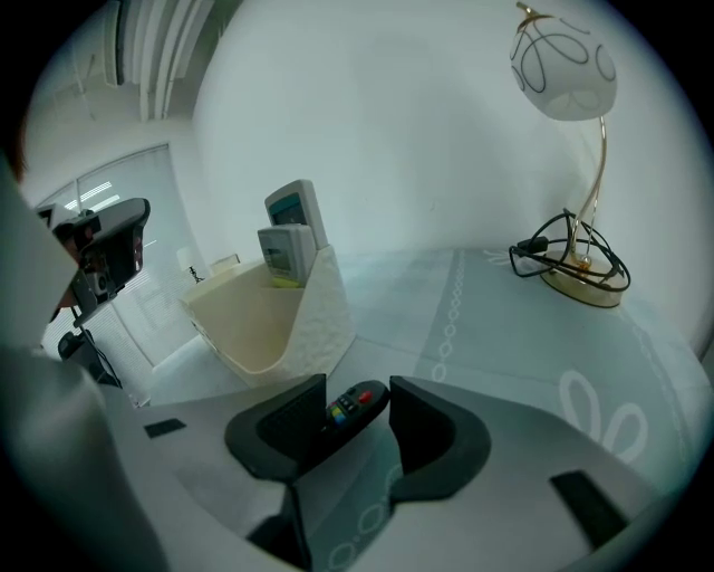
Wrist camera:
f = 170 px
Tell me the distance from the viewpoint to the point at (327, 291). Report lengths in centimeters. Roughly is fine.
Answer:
14 cm
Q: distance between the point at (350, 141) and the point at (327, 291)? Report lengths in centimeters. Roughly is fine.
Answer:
50 cm
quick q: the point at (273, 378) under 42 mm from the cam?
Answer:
nope
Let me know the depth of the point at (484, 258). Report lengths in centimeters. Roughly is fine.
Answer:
29 cm
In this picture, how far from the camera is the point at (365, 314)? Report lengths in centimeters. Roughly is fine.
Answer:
23 cm
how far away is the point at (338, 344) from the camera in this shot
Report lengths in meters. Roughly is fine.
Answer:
0.15 m
